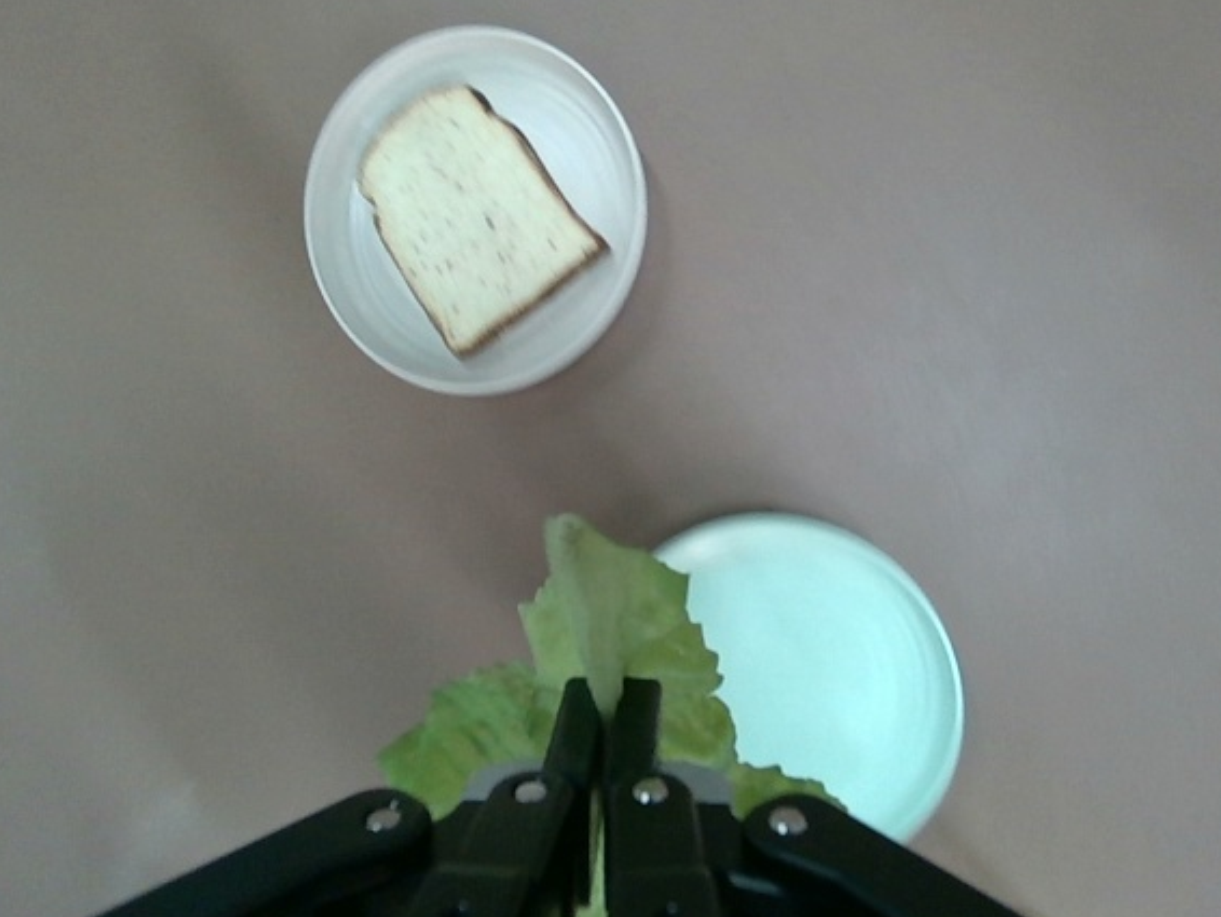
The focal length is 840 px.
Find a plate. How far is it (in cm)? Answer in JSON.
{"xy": [533, 85], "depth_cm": 46.0}
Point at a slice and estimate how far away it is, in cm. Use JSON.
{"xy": [482, 231], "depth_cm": 46.8}
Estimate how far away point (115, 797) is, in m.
0.550
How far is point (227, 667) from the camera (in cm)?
53.0
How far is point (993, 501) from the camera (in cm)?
44.9
